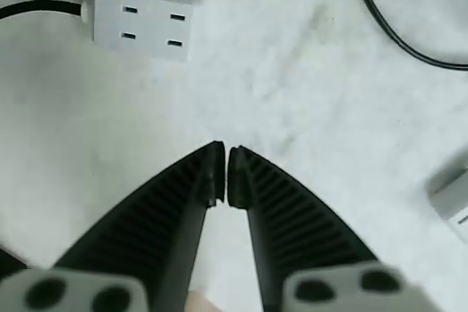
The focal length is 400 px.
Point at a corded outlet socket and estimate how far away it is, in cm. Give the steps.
Pixel: (147, 22)
Endpoints: (92, 16), (190, 28)
Apparent size = √((190 − 92)² + (28 − 16)²) = 99 px
Physical size ≈ 4.5 cm
Depth = focal length × physical size ÷ apparent size = 400 × 4.5 ÷ 99 = 18.2 cm
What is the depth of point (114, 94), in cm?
21.7
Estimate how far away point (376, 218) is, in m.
0.247
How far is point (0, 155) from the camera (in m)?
0.229
